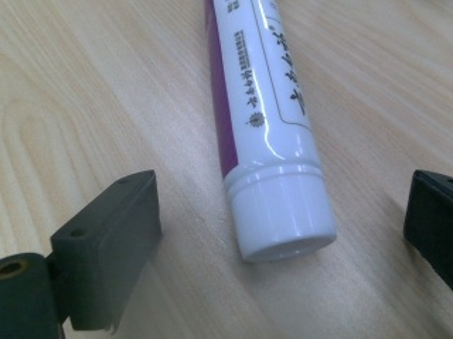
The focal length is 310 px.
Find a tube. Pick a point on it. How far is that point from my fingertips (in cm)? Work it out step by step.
Where the fingertips would meet: pixel (278, 187), depth ~ 11.2 cm
Tube: pixel (282, 215), depth ~ 7.8 cm
Ahead = object depth - fingertip depth = 7.8 - 11.2 = -3.4 cm
Right of the fingertips ~ -0.2 cm
Down from the fingertips ~ 0.5 cm
Distance = sqrt(ahead**2 + right**2 + down**2) = sqrt((-3.4)**2 + (-0.2)**2 + 0.5**2) = 3.4 cm
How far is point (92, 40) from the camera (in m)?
0.148
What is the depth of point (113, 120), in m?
0.125
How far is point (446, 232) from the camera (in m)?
0.074
